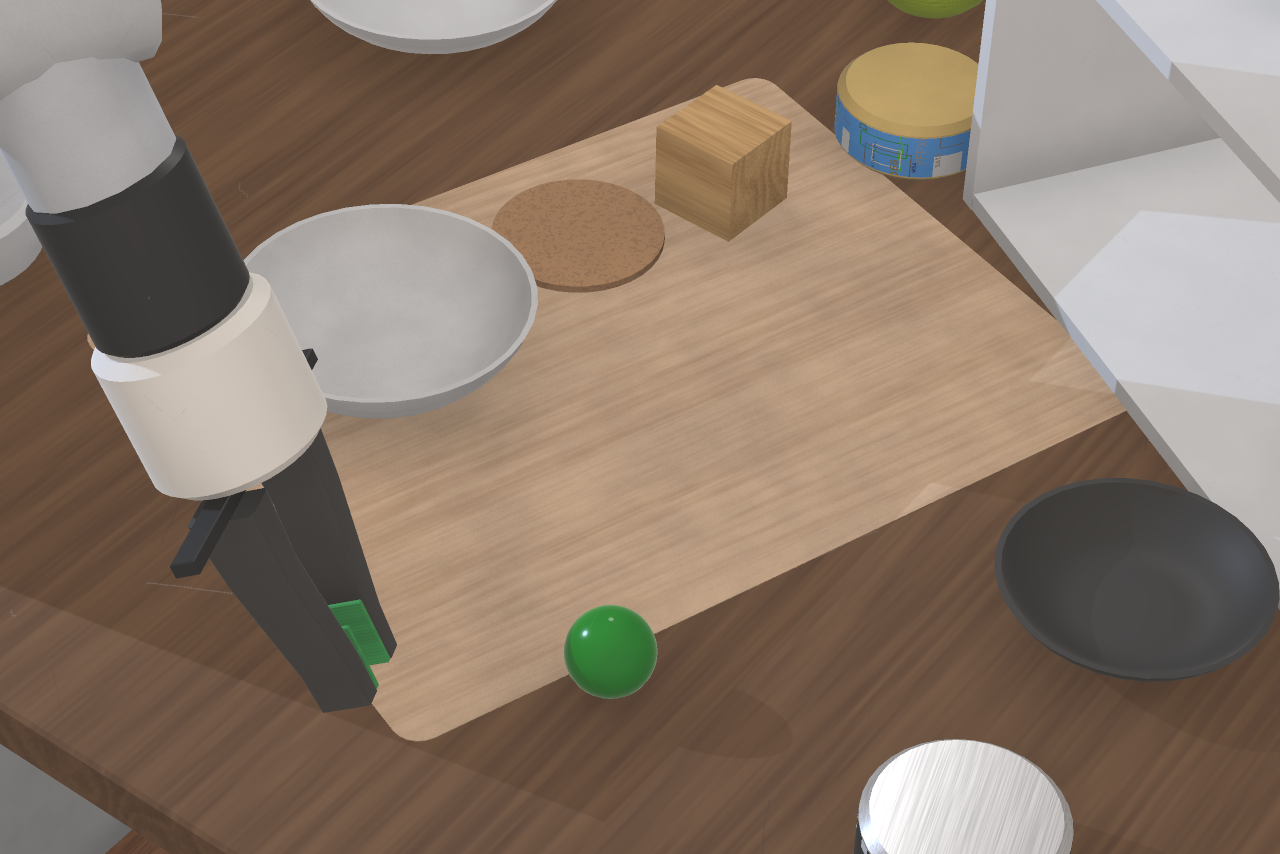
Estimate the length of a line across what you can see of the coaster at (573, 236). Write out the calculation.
Physical size ≈ 7.9 cm
Edge pixels: (509, 241), (663, 230)
Apparent size = sqrt((663 - 509)^2 + (241 - 230)^2) = 154 px
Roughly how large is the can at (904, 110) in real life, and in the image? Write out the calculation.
Physical size ≈ 7.2 cm
Edge pixels: (836, 102), (971, 118)
Apparent size = sqrt((971 - 836)^2 + (118 - 102)^2) = 136 px
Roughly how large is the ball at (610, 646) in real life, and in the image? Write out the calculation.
Physical size ≈ 3.9 cm
Edge pixels: (610, 605), (610, 698)
Apparent size = 698 - 605 = 93 px
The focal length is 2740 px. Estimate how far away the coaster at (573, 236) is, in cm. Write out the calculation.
Distance from the camera = focal length * physical size / apparent size = 2740 * 7.9 / 154 = 140.6 cm
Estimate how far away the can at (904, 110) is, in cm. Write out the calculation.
Distance from the camera = focal length * physical size / apparent size = 2740 * 7.2 / 136 = 145.1 cm
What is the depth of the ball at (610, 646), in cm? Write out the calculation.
Distance from the camera = focal length * physical size / apparent size = 2740 * 3.9 / 93 = 114.9 cm
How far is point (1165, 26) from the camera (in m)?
1.214
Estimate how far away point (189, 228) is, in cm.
91.6
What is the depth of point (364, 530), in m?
1.245
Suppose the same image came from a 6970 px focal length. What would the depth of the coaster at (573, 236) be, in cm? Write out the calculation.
Distance from the camera = focal length * physical size / apparent size = 6970 * 7.9 / 154 = 357.6 cm
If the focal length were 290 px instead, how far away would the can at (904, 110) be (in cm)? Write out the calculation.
Distance from the camera = focal length * physical size / apparent size = 290 * 7.2 / 136 = 15.4 cm
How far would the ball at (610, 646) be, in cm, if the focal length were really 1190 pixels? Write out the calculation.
Distance from the camera = focal length * physical size / apparent size = 1190 * 3.9 / 93 = 49.9 cm
